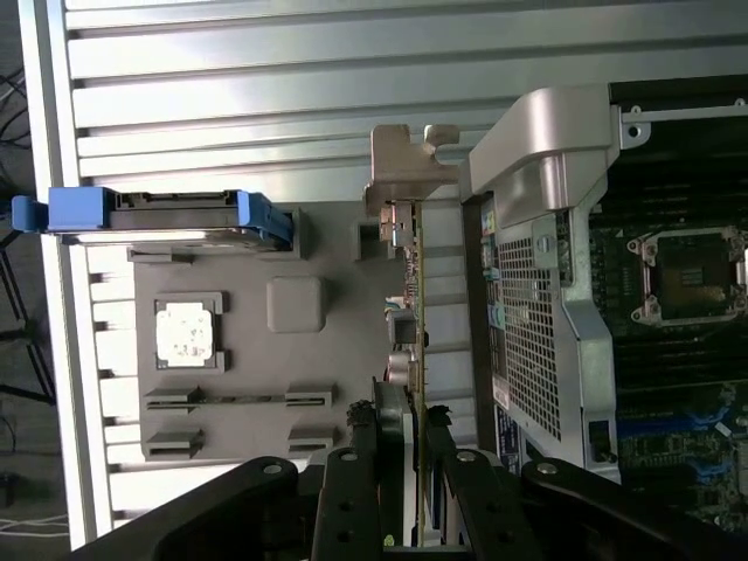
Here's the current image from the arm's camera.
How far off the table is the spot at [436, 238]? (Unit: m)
It's 0.000 meters up.

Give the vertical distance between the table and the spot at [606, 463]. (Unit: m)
Its height is 0.164 meters.

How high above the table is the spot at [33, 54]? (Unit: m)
Its height is 0.000 meters.

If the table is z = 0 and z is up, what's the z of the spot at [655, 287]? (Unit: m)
Its height is 0.017 meters.

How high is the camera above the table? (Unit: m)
The camera is at 0.380 meters.

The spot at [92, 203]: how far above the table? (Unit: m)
Its height is 0.161 meters.

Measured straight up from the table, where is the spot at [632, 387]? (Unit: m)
It's 0.017 meters up.

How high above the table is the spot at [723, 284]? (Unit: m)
Its height is 0.016 meters.

